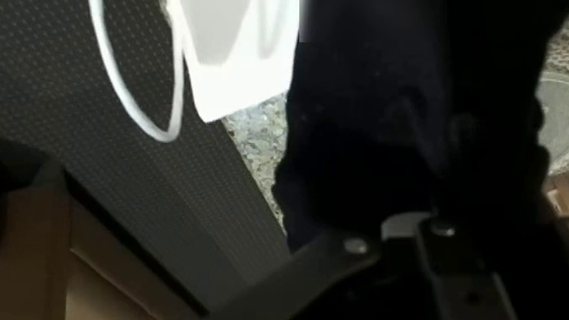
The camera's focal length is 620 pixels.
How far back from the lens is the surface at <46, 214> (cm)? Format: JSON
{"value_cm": 191.0}

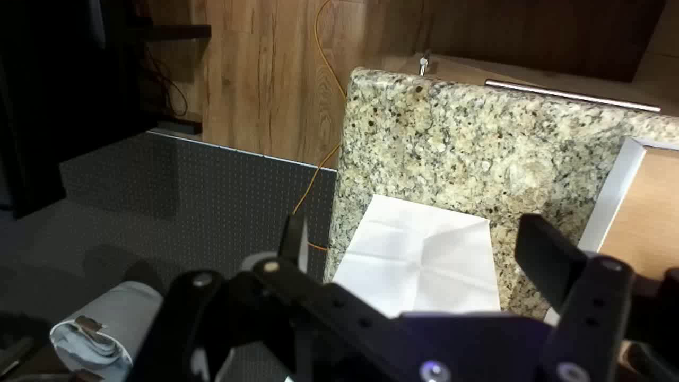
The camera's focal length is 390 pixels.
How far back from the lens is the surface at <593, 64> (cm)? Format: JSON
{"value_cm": 109.2}

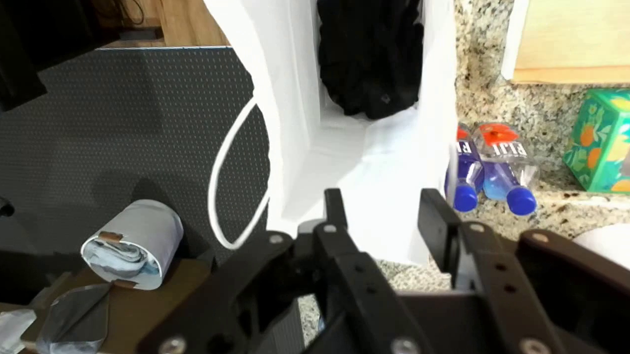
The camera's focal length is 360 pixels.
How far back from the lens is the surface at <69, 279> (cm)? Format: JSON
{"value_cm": 230.9}

